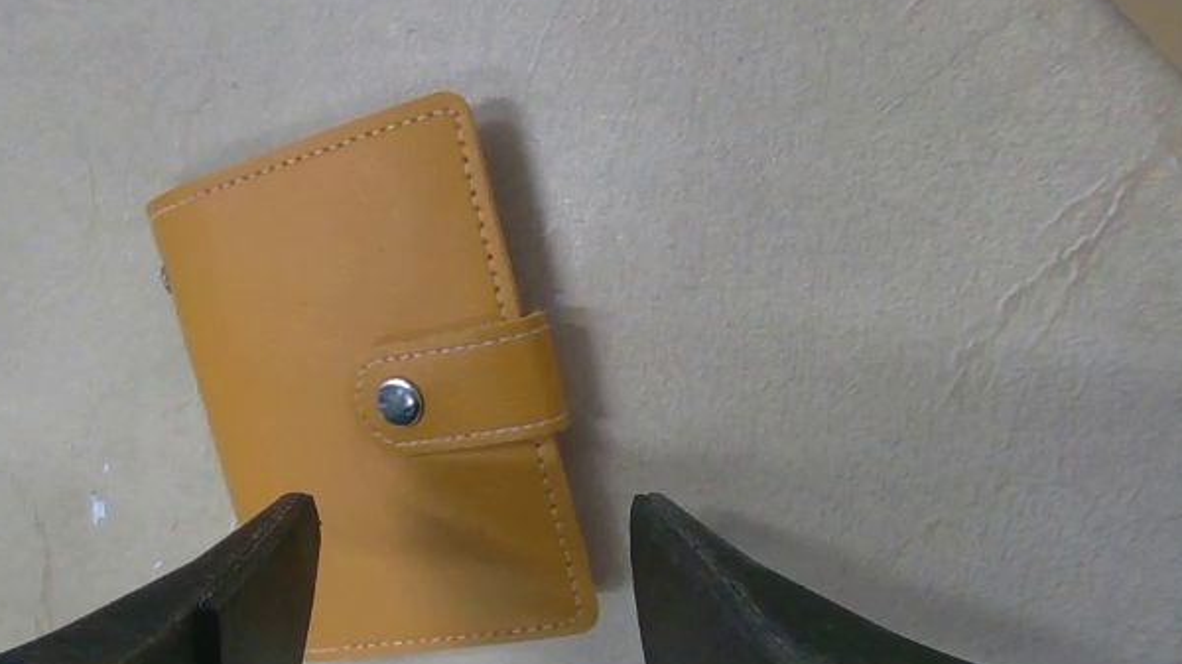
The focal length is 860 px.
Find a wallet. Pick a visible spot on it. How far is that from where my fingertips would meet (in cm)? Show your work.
Where the fingertips would meet: pixel (471, 512), depth: about 15.0 cm
Wallet: pixel (375, 359), depth: about 16.2 cm
Ahead = object depth - fingertip depth = 16.2 - 15.0 = 1.2 cm
Right of the fingertips: about -1.8 cm
Down from the fingertips: about -2.7 cm
Distance = sqrt(ahead^2 + right^2 + down^2) = sqrt(1.2^2 + (-1.8)^2 + (-2.7)^2) = 3.5 cm
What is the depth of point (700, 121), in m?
0.15
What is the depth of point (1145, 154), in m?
0.12
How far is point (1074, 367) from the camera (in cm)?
13.4
